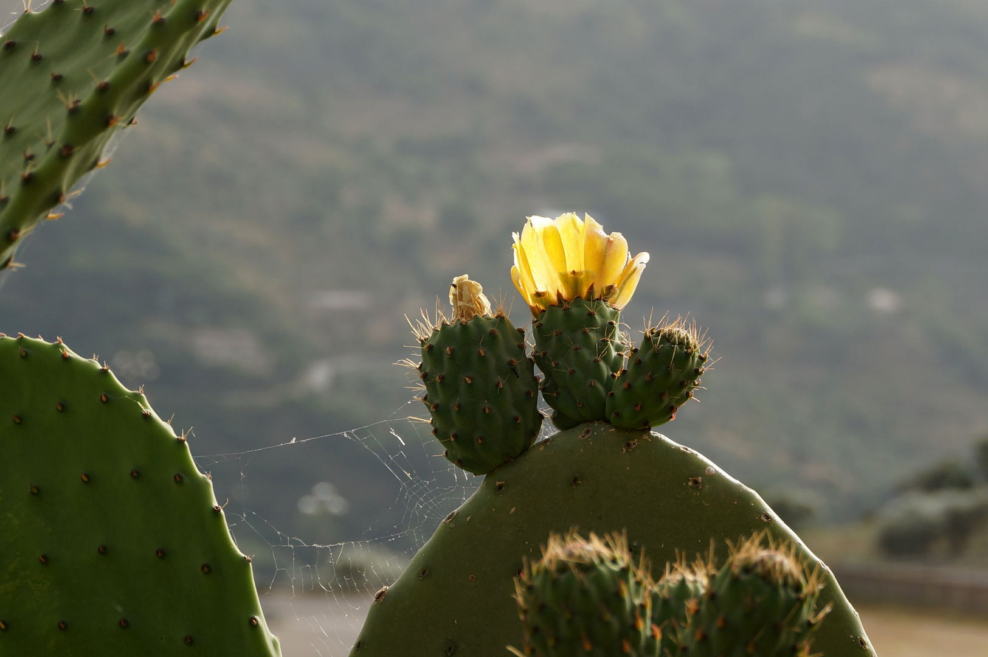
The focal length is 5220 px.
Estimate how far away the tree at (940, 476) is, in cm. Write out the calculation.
Edge pixels: (898, 486), (974, 480)
Physical span ≈ 26.0 cm
Span in the image = √((974 − 898)² + (486 − 480)²) = 76 px
Distance = focal length × physical span ÷ span in the image = 5220 × 26.0 ÷ 76 = 1785.8 cm
